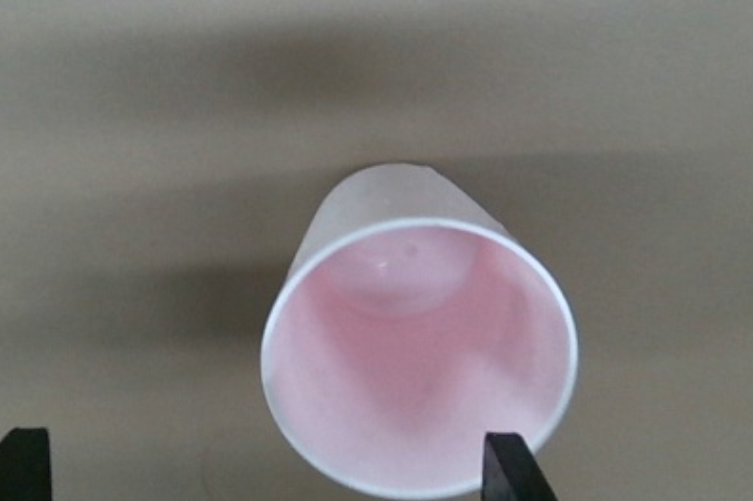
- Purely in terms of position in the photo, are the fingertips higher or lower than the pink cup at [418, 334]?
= Lower
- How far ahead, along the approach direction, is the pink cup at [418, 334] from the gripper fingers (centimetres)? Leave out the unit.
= 8.6
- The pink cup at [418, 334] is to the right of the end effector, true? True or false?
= True
